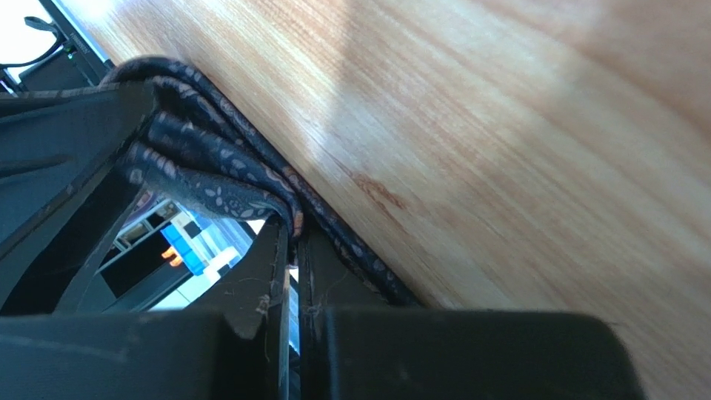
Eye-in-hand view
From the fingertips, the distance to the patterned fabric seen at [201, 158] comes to 38 millimetres.
